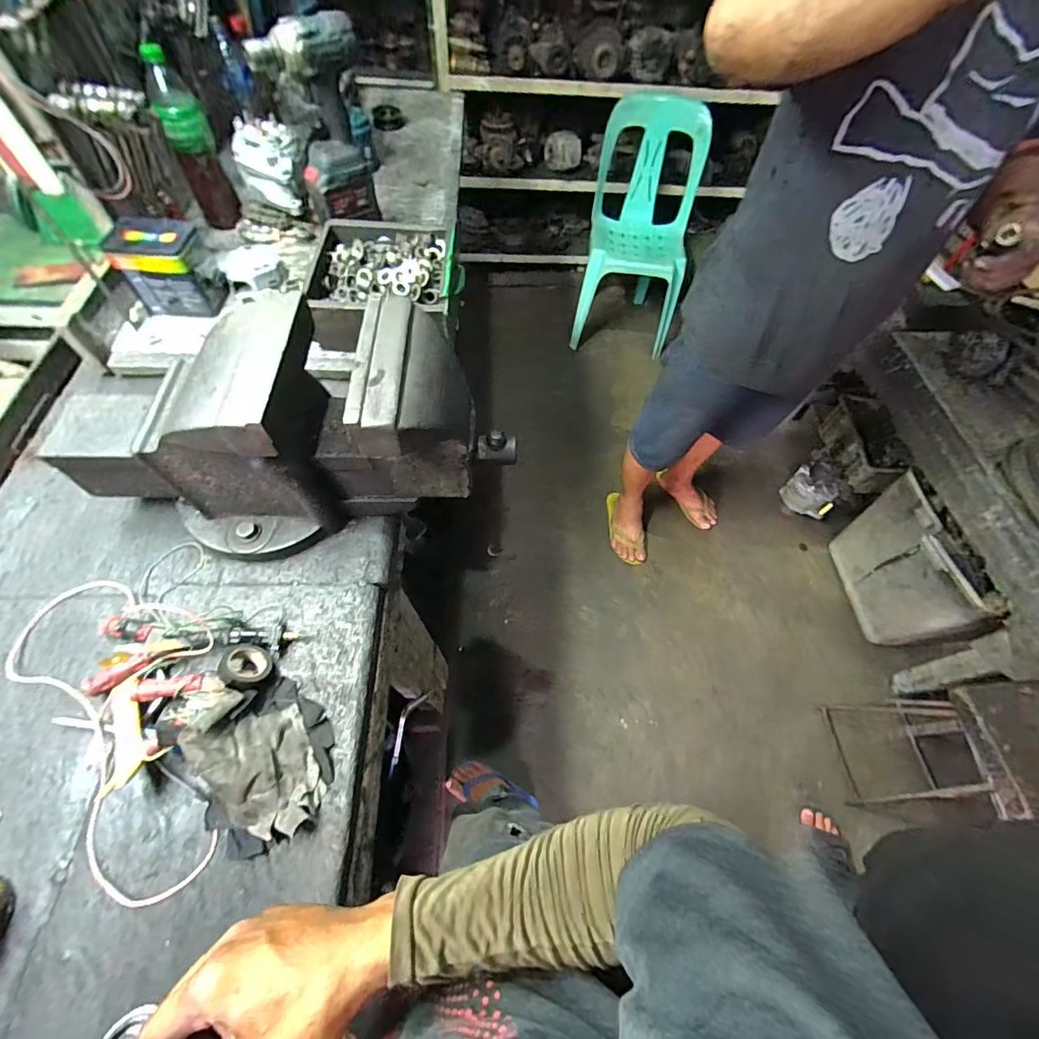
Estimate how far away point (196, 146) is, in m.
0.809
